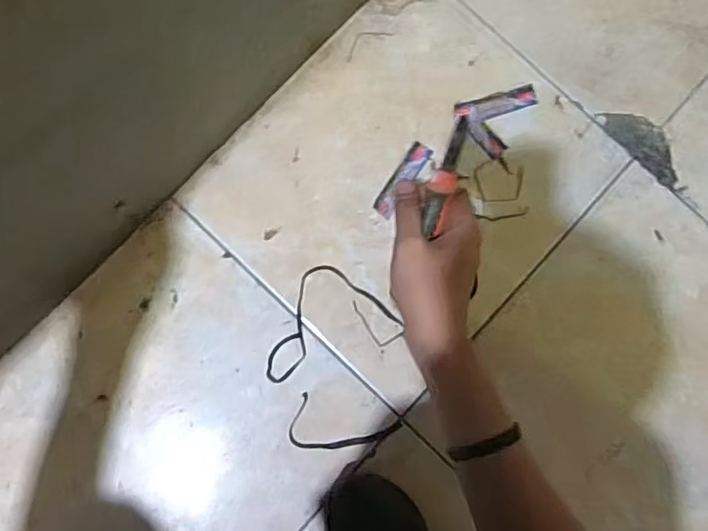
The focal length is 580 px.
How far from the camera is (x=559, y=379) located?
61.7 centimetres

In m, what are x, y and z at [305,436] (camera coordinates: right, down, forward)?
(-0.050, 0.178, 0.600)

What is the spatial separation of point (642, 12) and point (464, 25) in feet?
0.72

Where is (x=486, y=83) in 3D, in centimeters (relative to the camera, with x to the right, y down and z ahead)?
(15.2, -21.0, 67.3)

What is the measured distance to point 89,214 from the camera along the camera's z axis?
0.50 m

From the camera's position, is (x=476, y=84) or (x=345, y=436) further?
(x=476, y=84)

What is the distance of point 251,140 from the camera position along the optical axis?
63.9 centimetres

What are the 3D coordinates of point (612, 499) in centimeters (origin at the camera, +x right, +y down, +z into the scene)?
(27.5, 24.9, 62.8)

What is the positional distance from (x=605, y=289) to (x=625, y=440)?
163 millimetres

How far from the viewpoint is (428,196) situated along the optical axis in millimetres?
458

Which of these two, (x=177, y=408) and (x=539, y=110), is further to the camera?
(x=539, y=110)

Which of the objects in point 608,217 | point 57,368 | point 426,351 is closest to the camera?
point 426,351

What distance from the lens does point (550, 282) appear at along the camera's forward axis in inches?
25.60

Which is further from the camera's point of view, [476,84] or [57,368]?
[476,84]

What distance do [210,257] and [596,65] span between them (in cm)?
50.3

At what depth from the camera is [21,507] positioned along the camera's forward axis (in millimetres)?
569

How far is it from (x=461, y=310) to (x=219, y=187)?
1.038ft

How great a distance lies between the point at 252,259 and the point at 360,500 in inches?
10.85

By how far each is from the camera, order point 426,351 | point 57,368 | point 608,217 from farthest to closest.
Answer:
1. point 608,217
2. point 57,368
3. point 426,351

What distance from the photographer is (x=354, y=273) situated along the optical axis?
630 millimetres

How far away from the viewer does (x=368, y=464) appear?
1.981 feet

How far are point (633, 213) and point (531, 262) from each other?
0.435 feet

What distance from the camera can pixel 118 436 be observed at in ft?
1.93
